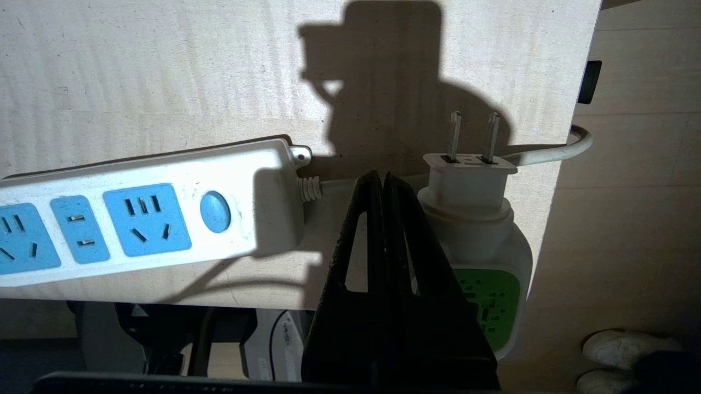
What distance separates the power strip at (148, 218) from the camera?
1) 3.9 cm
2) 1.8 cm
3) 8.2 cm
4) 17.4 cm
4
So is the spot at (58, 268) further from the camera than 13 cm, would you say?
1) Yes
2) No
1
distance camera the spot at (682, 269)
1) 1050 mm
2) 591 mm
1
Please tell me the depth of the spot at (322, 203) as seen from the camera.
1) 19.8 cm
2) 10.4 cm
1
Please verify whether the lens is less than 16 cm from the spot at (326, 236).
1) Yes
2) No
2
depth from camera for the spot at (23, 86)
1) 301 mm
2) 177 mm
2
